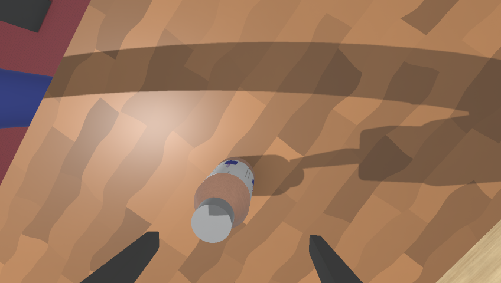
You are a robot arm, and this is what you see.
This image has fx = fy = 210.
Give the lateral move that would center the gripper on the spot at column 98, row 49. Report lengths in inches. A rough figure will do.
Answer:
Looks like 7 in left.
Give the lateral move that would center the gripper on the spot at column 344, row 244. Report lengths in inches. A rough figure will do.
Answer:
Looks like 5 in right.
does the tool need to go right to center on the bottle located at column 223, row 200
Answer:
no
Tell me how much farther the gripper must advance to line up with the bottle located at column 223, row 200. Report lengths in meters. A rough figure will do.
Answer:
0.05 m along the approach axis.
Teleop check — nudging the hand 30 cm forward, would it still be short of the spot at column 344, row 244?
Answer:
no
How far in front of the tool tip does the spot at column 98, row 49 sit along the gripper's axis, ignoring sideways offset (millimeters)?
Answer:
It's 148 mm.
